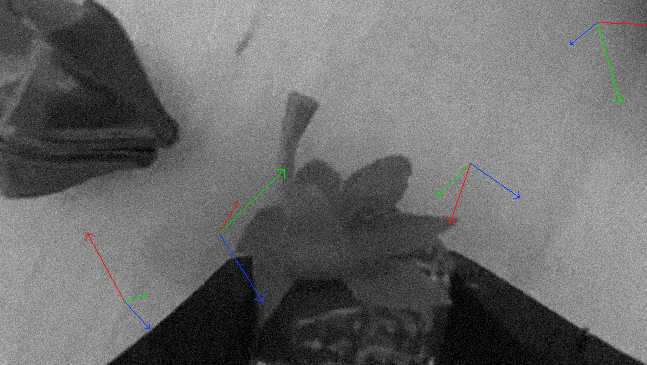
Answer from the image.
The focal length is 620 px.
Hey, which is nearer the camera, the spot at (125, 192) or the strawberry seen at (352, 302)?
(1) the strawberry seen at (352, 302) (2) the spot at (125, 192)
1
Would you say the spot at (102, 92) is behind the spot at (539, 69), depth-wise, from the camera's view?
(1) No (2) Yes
1
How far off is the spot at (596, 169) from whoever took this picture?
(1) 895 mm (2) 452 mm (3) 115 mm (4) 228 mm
3
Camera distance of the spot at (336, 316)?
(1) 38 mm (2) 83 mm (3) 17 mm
2
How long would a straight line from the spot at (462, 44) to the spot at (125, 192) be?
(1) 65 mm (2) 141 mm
1
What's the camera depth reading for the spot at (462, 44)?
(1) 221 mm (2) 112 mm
2
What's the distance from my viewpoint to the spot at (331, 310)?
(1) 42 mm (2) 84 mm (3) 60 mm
2
